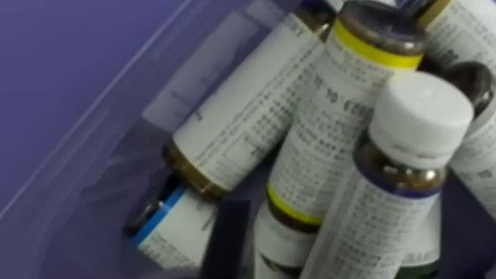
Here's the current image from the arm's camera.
What's the lid seen at <422, 114>'s width? Reply in plain English. It measures about 0.8 inches.
Would you say the lid seen at <422, 114> or the bottle seen at <474, 31> is farther from the camera? Reply in plain English. That would be the bottle.
